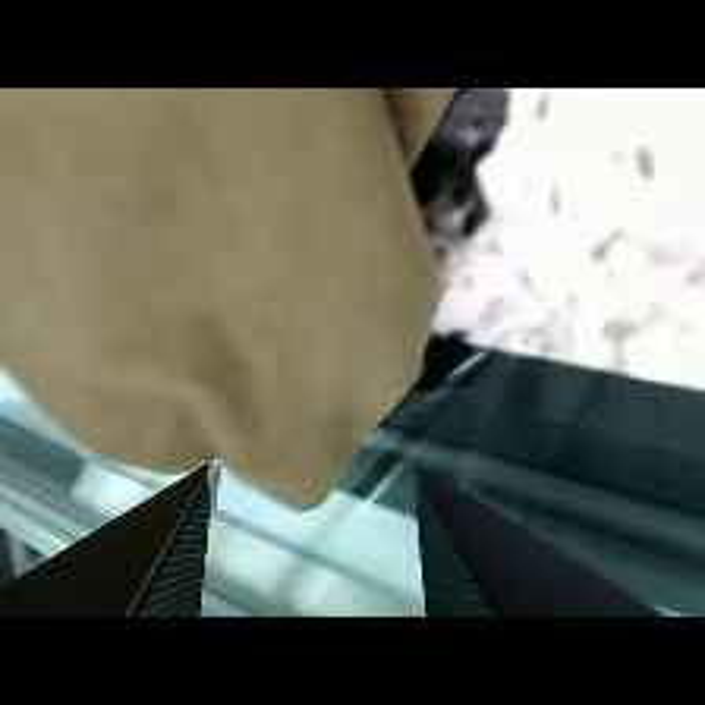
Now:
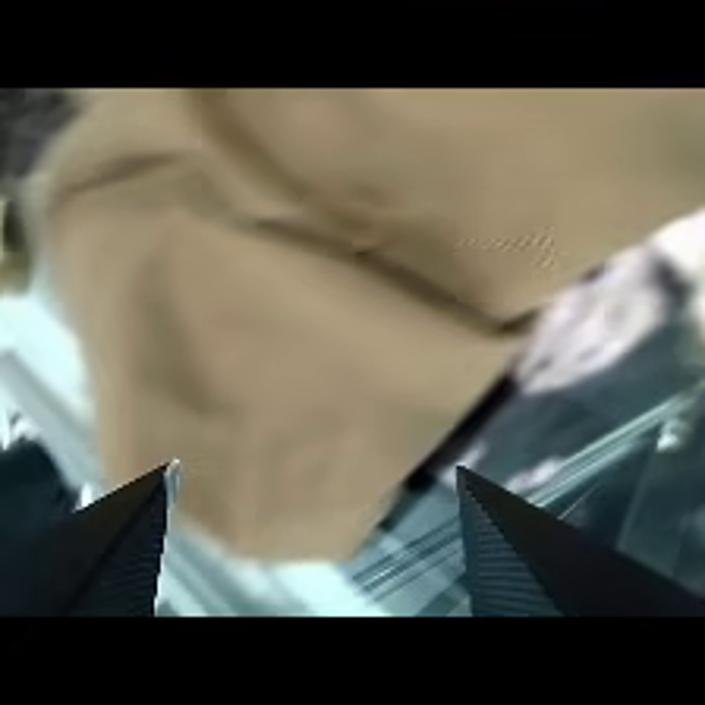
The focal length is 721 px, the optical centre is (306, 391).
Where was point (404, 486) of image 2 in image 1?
moved
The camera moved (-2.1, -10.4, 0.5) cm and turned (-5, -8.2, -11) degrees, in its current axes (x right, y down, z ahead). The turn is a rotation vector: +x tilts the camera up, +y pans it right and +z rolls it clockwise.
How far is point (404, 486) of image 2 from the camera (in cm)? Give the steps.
In image 1: it moved, so can't triangulate
Depth ≈ 34.0 cm
